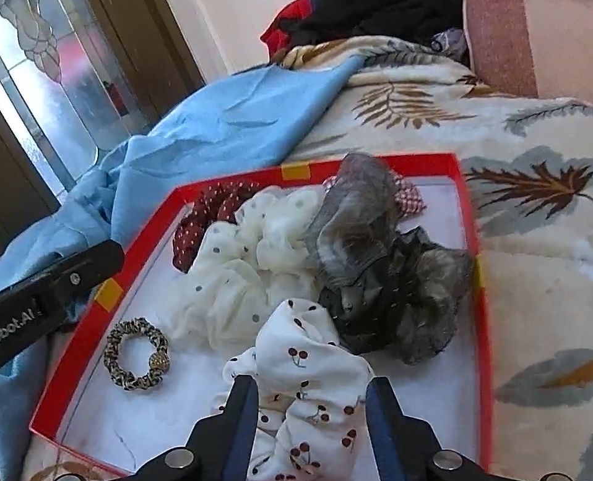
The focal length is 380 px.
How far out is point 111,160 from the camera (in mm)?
672

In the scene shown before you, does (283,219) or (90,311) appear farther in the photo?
(90,311)

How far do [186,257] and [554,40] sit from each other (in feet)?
1.743

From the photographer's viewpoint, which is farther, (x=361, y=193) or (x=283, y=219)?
(x=283, y=219)

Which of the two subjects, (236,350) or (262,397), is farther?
(236,350)

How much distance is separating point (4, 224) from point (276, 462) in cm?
93.6

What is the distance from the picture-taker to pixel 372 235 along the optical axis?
166 millimetres

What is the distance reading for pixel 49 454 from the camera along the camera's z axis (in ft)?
0.651

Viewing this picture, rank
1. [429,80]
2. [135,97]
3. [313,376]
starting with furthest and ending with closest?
[135,97], [429,80], [313,376]

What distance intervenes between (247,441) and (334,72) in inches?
21.17

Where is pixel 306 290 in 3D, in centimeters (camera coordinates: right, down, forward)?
(0.5, 2.8, 21.3)

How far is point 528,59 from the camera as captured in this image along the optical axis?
41.9 centimetres

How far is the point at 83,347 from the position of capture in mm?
244

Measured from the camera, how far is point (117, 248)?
18.5cm

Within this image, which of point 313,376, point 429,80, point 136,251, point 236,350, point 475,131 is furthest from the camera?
point 429,80

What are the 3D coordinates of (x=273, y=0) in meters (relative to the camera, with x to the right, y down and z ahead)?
(-0.067, -0.671, 0.902)

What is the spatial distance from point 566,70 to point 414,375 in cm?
48.8

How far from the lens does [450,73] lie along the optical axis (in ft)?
1.588

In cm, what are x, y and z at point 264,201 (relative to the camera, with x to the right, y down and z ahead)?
(-2.3, -2.8, 26.4)

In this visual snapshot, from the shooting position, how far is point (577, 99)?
1.235ft

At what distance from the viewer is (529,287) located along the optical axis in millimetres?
194

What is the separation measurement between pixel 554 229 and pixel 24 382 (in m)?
0.414

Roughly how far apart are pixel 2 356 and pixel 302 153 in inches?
14.64
